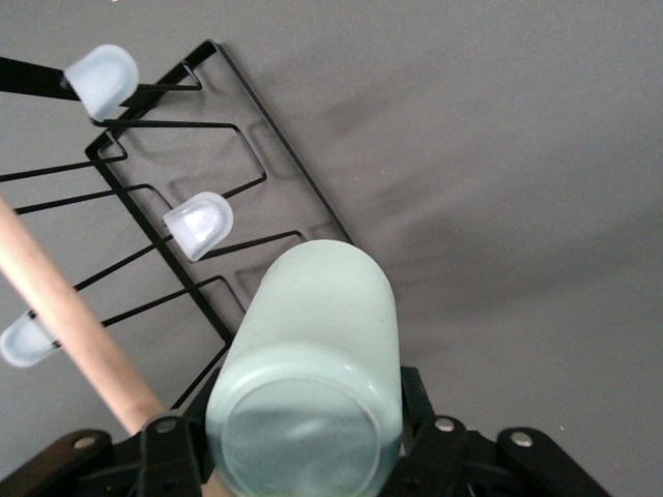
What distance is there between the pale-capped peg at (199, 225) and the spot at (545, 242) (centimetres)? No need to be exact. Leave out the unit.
24
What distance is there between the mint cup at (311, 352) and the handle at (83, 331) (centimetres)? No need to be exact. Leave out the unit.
9
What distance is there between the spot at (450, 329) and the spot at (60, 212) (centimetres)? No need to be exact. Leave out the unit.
33
